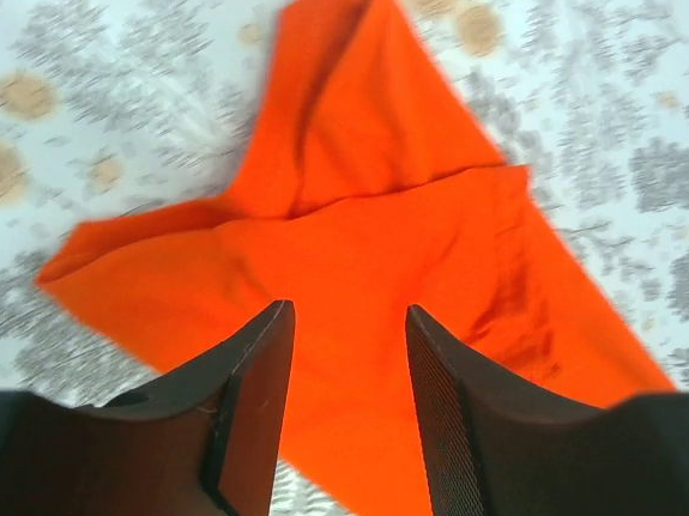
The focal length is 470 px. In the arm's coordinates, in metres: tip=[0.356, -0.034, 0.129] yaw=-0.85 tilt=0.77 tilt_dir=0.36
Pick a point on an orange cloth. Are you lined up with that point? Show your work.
Orange cloth: at (374, 205)
Spot straight below the gripper: (283, 261)
Offset right in the image: about 0.051 m
Offset up in the image: about 0.028 m
Image right, in the arm's axes = (cos(yaw), sin(yaw)) = (cos(-0.85), sin(-0.85)) = (0.660, -0.751)
Image up, in the arm's axes = (-sin(yaw), cos(yaw)) = (0.751, 0.660)
Move = offset right * image right + offset up * image up = 0.051 * (0.660, -0.751) + 0.028 * (0.751, 0.660) = (0.055, -0.020) m
Target = tip + move = (0.356, -0.034) + (0.055, -0.020) = (0.411, -0.054) m
Distance to move = sqrt(0.055^2 + (-0.020)^2) = 0.059 m
Lined up (within 0.02 m)? 0.059 >= 0.02, so no
